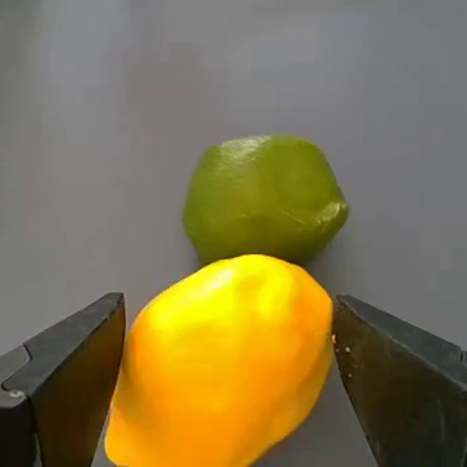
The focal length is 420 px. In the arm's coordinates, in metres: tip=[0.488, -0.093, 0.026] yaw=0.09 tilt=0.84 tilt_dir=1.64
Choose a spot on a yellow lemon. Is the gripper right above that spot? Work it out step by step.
Yellow lemon: at (222, 363)
Where the gripper would land: (233, 311)
Gap right in the image ≈ -0.005 m
Gap up in the image ≈ -0.018 m
Image right, in the arm's axes = (cos(yaw), sin(yaw)) = (cos(0.09), sin(0.09)) = (0.996, 0.090)
Image up, in the arm's axes = (-sin(yaw), cos(yaw)) = (-0.090, 0.996)
Move = gap right × image right + gap up × image up = -0.005 × (0.996, 0.090) + (-0.018) × (-0.090, 0.996) = (-0.003, -0.018) m
Goal = tip + move = (0.488, -0.093) + (-0.003, -0.018) = (0.485, -0.111) m
Distance to move = √((-0.003)² + (-0.018)²) = 0.018 m
Lined up (within 0.02 m)? 0.018 < 0.02, so yes
